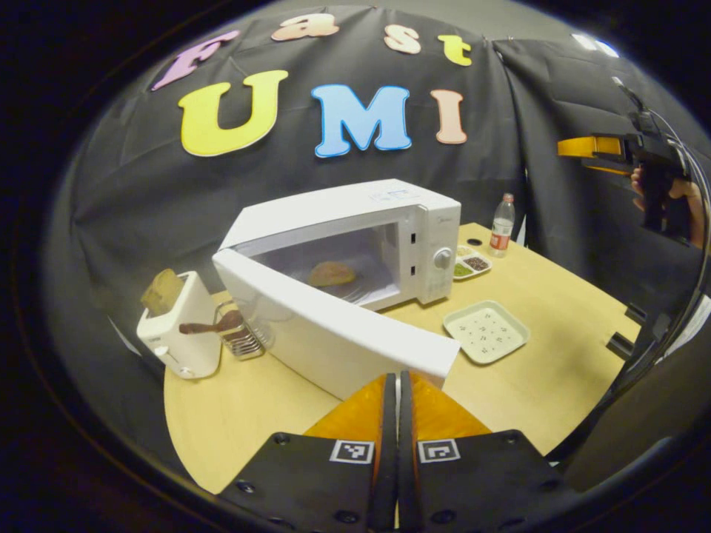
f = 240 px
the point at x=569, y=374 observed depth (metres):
0.276
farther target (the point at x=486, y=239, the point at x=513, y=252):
point at x=486, y=239
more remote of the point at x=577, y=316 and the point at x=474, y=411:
point at x=577, y=316
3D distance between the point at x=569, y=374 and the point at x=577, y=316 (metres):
0.211
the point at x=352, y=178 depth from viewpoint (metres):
0.742
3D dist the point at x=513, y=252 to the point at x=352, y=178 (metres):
0.627
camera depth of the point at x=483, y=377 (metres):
0.342
